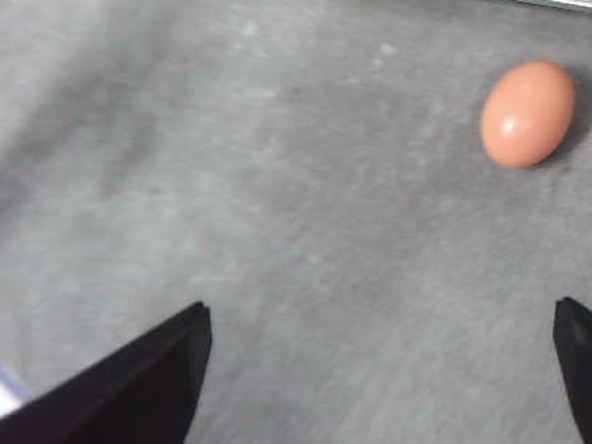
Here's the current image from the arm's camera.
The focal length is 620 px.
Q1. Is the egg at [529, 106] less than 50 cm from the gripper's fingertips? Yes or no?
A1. Yes.

